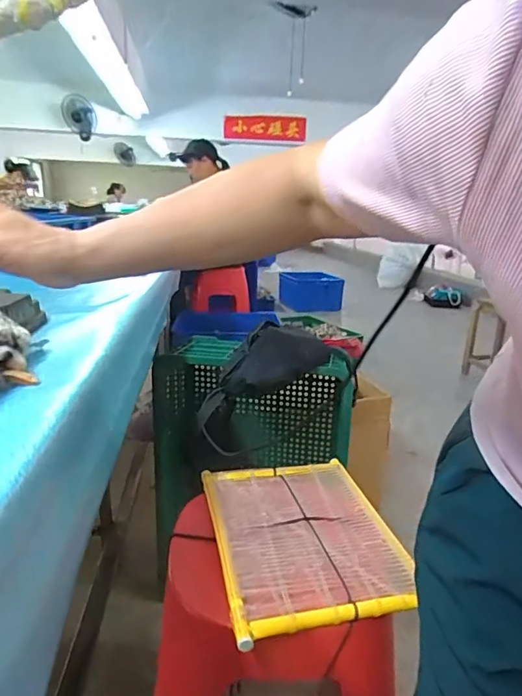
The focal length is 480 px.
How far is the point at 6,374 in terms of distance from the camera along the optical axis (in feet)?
1.402

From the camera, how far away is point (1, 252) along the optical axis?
0.335m

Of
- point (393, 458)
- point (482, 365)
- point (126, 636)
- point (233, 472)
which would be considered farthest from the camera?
point (482, 365)

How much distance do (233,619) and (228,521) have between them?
0.536ft

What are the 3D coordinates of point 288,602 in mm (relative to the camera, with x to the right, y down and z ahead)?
(31, 287, 545)

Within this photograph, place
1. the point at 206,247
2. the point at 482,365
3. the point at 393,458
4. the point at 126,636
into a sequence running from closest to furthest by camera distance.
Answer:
the point at 206,247, the point at 126,636, the point at 393,458, the point at 482,365

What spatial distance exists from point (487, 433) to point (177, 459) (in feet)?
2.604

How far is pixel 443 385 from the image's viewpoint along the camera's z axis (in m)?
2.657

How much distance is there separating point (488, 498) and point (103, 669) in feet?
3.132

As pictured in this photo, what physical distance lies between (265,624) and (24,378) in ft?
1.158

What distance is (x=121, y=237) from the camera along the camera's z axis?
0.370m

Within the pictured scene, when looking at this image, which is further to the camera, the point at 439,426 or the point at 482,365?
the point at 482,365

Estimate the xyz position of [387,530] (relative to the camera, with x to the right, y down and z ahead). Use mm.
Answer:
(173, 250, 661)

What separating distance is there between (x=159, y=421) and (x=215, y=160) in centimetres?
205.5

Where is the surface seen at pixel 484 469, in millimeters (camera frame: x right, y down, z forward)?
(215, 117, 463)

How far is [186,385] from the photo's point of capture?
1.089 metres

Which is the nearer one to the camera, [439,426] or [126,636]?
[126,636]

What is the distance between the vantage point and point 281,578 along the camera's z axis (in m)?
0.578

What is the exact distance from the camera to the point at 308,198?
14.46 inches

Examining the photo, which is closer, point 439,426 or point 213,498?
point 213,498

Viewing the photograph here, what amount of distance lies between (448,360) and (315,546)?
228.2 cm

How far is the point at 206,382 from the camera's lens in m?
1.110

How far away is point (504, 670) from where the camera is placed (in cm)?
43.5
